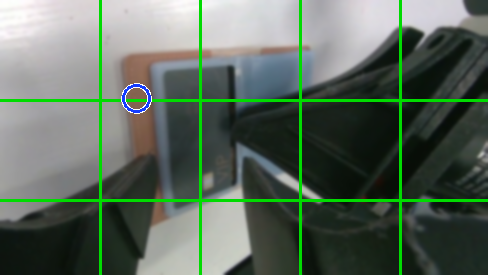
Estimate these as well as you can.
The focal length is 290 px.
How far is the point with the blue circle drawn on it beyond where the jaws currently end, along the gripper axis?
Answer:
3.5 centimeters
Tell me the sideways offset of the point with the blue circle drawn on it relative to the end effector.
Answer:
left by 3.6 centimeters
